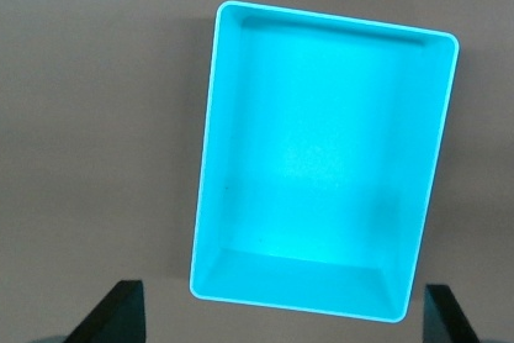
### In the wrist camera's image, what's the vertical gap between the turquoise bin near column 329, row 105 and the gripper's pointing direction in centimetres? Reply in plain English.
You need 3.0cm up.

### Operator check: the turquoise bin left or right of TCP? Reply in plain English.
Right, that's it.

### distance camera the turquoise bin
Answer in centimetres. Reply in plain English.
It's 57.2cm away.

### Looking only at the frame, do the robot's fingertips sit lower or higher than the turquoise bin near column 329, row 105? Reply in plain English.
In the frame, the robot's fingertips appear lower than the turquoise bin near column 329, row 105.

